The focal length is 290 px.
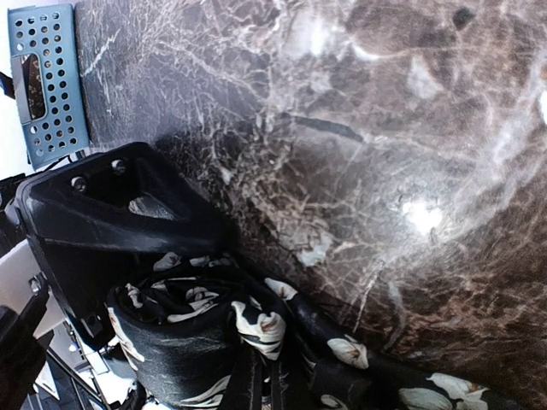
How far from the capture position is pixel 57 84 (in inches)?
10.58

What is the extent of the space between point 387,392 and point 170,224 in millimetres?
82

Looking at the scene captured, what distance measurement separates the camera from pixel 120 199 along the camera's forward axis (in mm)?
121

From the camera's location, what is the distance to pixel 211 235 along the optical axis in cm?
9.3

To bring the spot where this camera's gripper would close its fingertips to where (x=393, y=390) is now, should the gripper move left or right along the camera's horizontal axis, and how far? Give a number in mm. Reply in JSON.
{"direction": "right", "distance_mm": 32}

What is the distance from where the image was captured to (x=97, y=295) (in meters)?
0.120

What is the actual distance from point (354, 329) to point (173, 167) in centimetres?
9.6

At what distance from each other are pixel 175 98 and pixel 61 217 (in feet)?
0.200

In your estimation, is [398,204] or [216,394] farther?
[216,394]

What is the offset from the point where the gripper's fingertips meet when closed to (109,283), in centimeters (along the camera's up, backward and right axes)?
(1.5, -3.0, -7.5)

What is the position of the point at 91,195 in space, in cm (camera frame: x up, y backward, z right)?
(0.4, -10.9, -7.4)

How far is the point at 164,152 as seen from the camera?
12.7cm

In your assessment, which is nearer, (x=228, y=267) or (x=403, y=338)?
(x=403, y=338)

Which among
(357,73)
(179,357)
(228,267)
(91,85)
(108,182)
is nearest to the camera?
(357,73)

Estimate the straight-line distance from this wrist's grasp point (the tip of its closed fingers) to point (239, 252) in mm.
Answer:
38

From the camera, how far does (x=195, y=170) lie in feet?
0.353

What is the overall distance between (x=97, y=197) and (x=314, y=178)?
0.315 ft

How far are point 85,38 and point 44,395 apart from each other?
4795mm

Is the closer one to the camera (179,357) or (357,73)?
(357,73)

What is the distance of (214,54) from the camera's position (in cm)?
7.4

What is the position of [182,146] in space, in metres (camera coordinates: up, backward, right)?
(0.023, -0.110, -0.033)

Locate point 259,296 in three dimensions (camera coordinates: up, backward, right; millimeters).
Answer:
(-26, -82, -2)

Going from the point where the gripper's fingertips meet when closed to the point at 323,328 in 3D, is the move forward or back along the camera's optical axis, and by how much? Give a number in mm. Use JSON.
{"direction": "back", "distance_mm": 22}

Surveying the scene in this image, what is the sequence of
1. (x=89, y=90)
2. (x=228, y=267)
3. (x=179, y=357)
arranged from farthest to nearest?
(x=89, y=90)
(x=228, y=267)
(x=179, y=357)

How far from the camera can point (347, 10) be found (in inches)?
1.65

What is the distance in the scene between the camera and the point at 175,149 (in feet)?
0.380

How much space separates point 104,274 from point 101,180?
4.4 centimetres
